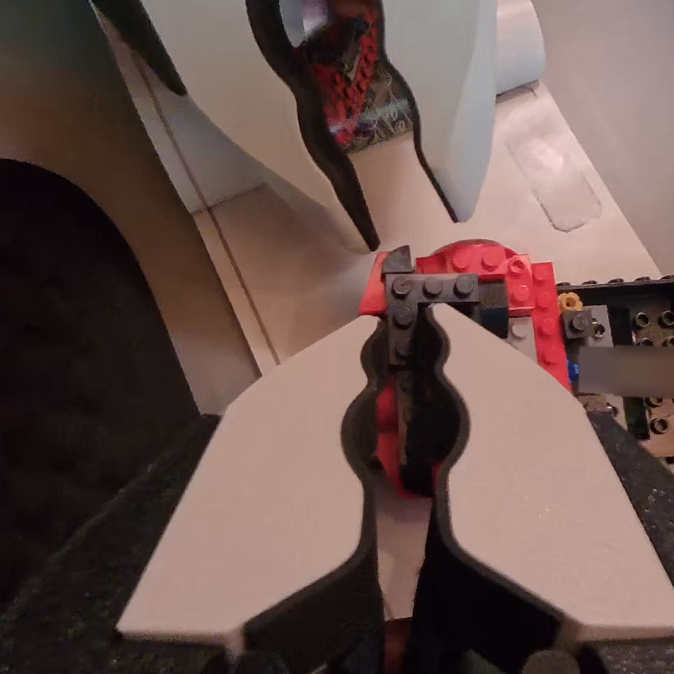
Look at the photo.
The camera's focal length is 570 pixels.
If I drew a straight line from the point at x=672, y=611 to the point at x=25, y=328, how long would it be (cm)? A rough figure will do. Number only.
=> 17
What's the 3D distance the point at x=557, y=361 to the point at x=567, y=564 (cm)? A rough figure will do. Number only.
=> 9
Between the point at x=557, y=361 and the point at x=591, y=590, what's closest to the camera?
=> point at x=591, y=590
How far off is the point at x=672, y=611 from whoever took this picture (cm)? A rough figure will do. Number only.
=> 6
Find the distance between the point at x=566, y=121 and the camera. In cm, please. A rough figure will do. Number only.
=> 19
